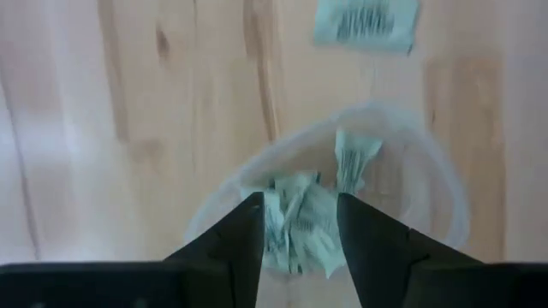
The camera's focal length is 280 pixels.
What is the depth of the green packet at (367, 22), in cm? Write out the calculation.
Physical size ~ 6.0 cm
Edge pixels: (315, 19), (414, 26)
Apparent size = sqrt((414 - 315)**2 + (26 - 19)**2) = 99 px
Depth = focal length * physical size / apparent size = 280 * 6.0 / 99 = 17.0 cm
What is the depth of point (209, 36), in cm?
19.0
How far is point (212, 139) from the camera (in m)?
0.20
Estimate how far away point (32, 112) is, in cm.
21.9
